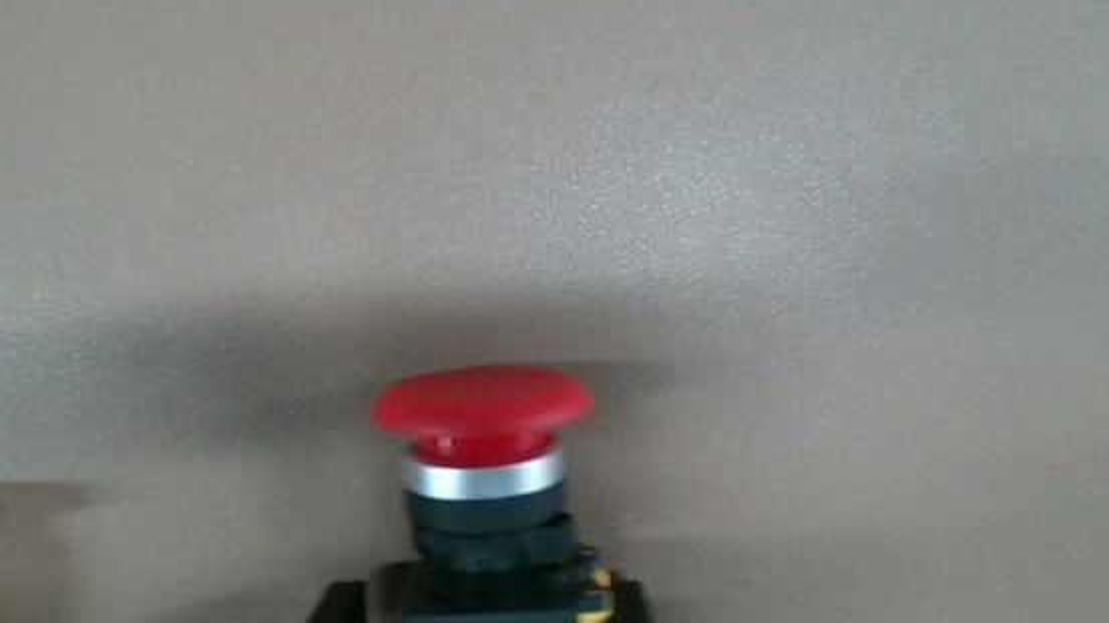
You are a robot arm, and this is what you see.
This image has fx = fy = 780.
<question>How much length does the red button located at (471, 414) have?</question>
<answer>The maximum extent of the red button located at (471, 414) is roughly 3.8 centimetres.</answer>
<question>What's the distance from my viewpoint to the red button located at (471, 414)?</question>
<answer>In camera coordinates, the red button located at (471, 414) has a depth of 13.7 centimetres.</answer>
